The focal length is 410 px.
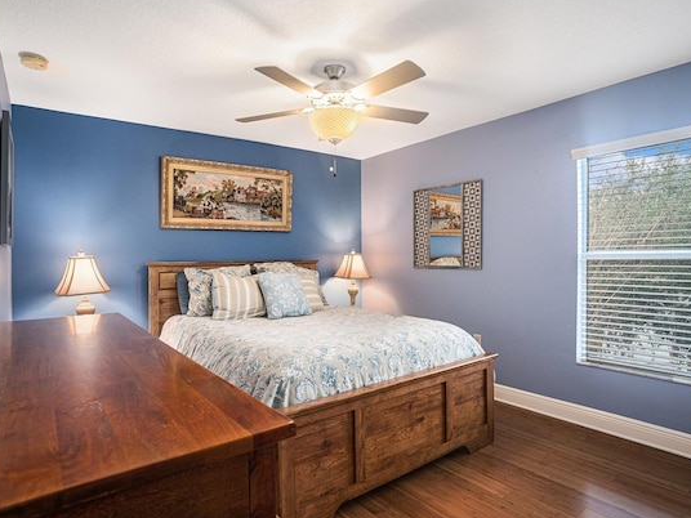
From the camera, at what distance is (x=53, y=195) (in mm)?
3278

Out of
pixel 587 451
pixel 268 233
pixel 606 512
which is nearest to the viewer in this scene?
pixel 606 512

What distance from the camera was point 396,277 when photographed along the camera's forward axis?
4696 millimetres

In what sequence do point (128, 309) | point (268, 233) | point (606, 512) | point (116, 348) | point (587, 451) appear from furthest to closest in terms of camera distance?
point (268, 233) > point (128, 309) > point (587, 451) > point (606, 512) > point (116, 348)

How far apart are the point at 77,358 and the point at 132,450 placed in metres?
0.71

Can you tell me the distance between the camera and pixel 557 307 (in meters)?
3.25

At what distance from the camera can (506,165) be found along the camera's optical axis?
3.60 metres

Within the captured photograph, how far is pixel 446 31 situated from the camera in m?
2.19

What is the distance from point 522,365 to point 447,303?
0.91m

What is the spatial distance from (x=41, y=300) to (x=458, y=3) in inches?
142

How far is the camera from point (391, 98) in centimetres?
310

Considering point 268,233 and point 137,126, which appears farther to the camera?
point 268,233

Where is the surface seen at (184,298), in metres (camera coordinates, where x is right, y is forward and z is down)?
(-1.43, 3.59, 0.35)

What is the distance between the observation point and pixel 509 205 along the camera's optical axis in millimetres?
3580

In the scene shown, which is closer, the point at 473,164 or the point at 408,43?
the point at 408,43

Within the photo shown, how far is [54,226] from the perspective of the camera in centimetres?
329

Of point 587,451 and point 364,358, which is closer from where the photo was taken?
point 364,358

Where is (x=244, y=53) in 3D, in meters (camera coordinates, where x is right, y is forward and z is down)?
(-0.60, 2.40, -1.21)

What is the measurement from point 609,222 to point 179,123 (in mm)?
3605

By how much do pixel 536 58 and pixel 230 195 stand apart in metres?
2.90

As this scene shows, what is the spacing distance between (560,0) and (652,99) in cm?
133

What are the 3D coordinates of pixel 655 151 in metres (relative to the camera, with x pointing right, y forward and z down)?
(2.07, 2.77, -0.72)

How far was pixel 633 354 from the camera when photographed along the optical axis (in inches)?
113
